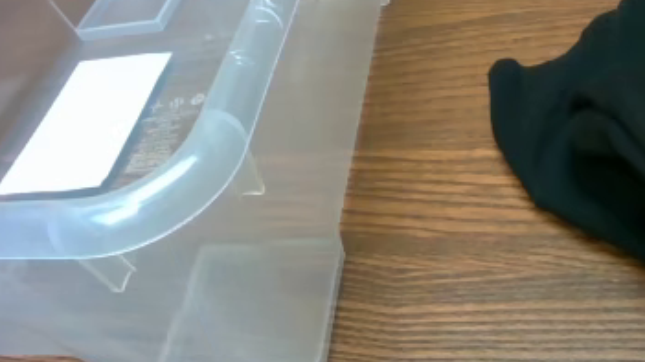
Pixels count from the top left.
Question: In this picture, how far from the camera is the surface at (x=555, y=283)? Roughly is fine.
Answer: 9 in

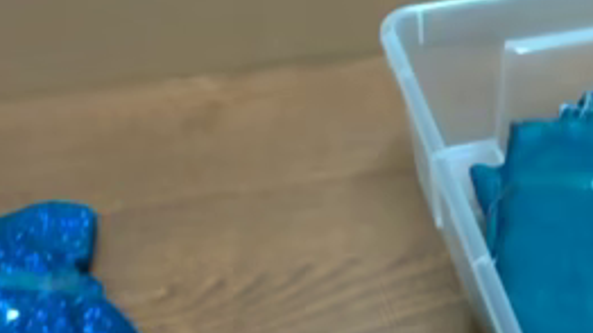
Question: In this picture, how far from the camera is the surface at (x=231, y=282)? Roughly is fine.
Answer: 21 in

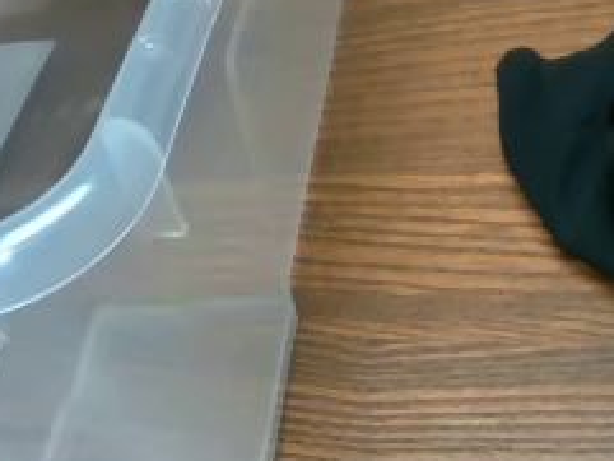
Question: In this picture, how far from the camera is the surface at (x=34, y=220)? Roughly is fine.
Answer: 6 in

